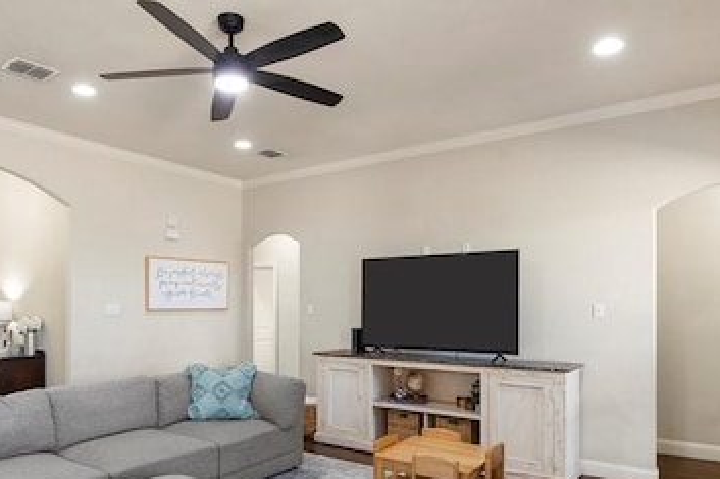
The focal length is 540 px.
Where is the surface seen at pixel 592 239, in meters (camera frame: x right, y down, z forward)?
(1.78, 0.04, 4.45)

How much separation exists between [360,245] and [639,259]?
8.12 feet

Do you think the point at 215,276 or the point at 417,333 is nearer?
the point at 417,333

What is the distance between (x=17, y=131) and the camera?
432cm

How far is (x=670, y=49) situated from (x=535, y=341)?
88.4 inches

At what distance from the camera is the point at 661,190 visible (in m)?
4.25

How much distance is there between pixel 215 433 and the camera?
368 cm

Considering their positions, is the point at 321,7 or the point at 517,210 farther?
the point at 517,210

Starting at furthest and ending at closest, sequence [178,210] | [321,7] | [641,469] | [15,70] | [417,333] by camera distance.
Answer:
1. [178,210]
2. [417,333]
3. [641,469]
4. [15,70]
5. [321,7]

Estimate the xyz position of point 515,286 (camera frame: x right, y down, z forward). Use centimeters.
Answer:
(121, 41, 444)

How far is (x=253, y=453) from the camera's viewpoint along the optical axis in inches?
147

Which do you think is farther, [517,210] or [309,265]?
[309,265]

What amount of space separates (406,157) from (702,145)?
233 centimetres

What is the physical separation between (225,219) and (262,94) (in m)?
2.67

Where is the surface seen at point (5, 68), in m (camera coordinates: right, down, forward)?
(-2.24, -1.06, 3.32)

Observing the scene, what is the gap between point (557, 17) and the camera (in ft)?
10.0

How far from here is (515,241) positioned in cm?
476

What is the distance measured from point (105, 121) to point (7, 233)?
2.93 meters

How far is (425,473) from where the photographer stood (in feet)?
9.55

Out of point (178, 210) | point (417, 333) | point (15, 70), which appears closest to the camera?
point (15, 70)

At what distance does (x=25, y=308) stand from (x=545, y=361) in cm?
548

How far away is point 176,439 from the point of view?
137 inches

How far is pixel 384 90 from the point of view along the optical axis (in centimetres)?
393
